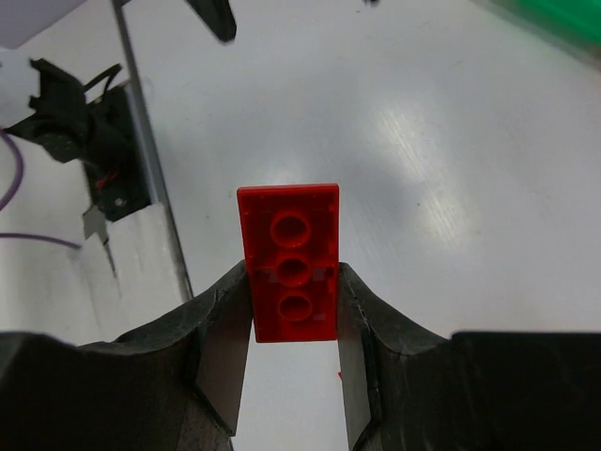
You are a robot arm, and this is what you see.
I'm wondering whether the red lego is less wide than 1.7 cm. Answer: no
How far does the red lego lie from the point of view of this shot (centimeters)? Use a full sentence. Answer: The distance from the camera to the red lego is 12.2 cm.
